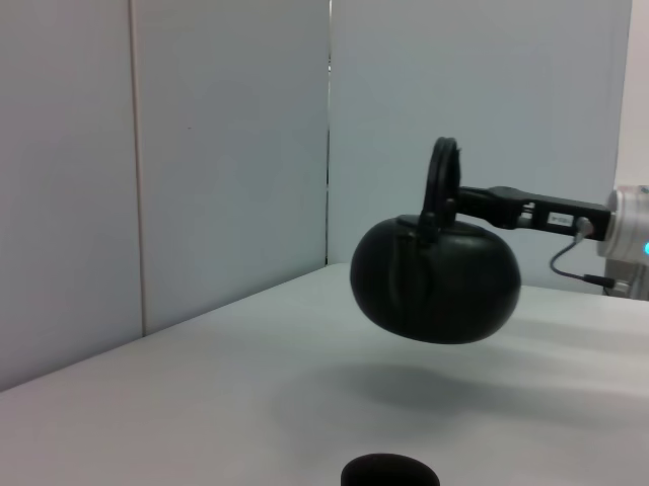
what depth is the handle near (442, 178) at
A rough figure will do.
16 inches
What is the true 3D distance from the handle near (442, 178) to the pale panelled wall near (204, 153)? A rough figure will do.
14 inches
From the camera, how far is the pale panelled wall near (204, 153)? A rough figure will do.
27 inches
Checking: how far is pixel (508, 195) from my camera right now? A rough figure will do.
19 inches
